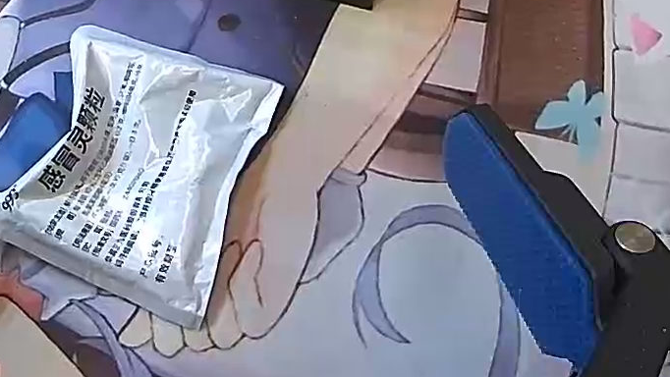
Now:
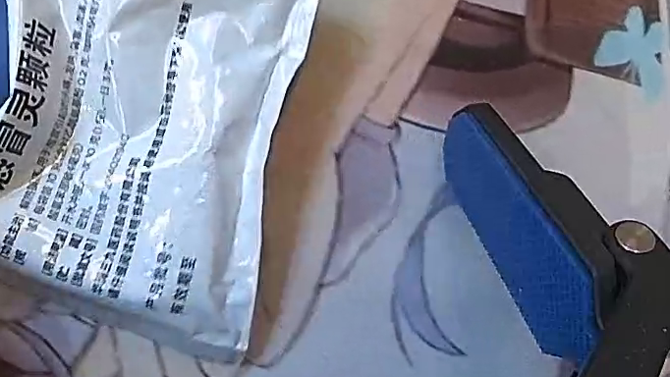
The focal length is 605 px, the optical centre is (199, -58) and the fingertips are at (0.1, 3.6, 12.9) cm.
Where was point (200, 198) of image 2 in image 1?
[185, 210]
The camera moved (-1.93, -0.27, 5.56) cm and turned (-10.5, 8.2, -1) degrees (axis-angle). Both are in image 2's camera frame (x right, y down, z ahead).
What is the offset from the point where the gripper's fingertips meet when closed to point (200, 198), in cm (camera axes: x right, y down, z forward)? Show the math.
Match in image 1: (185, 210)
Lens distortion: too large to triangulate
Estimated depth: about 10.6 cm
Right of the camera: about 0.0 cm
Down from the camera: about 4.8 cm
Offset = (right, down, depth) - fingertips = (0.0, 4.8, 10.6) - (0.1, 3.6, 12.9) = (-0.1, 1.2, -2.3) cm
Between the fingers? maybe
